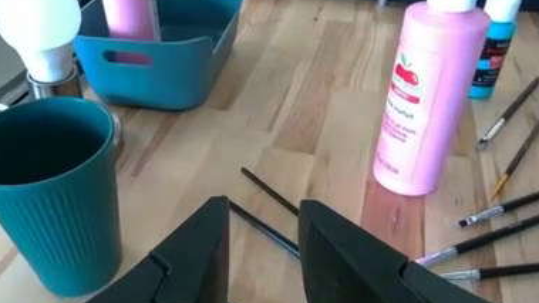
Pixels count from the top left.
fingertip proximity the pink paint bottle at (444, 24) or the white light bulb at (37, 14)	pink paint bottle
TCP lateral offset to the teal cup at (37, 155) (mm; count left as positive)	128
depth to the teal cup (mm)	287
